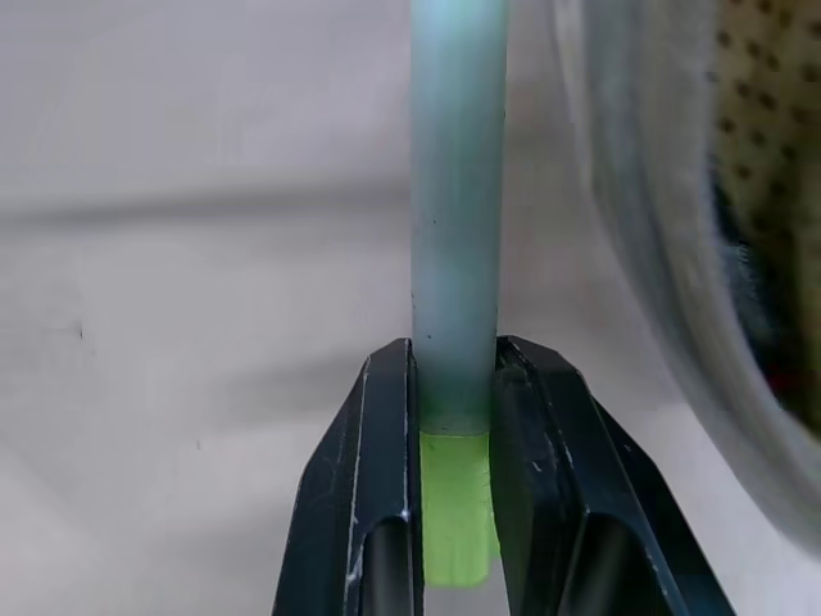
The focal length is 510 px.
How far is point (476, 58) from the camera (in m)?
0.070
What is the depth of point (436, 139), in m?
0.074
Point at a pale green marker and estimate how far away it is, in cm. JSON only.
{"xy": [457, 193], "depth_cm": 7.6}
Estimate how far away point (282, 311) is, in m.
0.112
